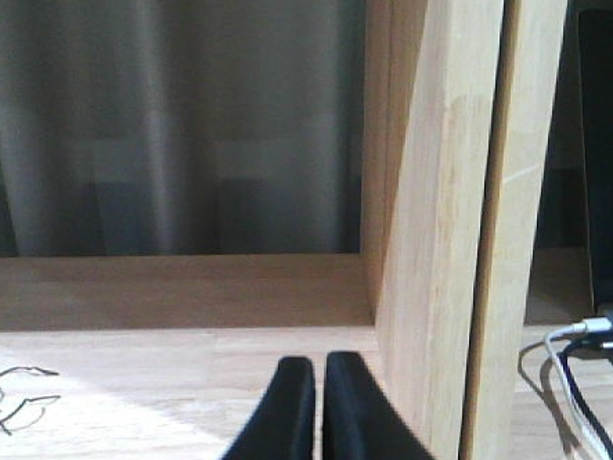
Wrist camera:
Point (281, 258) sits 59 cm from the camera.
From point (104, 81) to point (281, 258) it is 22 cm.
Of point (547, 423) and point (552, 215), the one with the larger depth is point (552, 215).
From the viewpoint of this photo, point (343, 164) is 63 cm away.
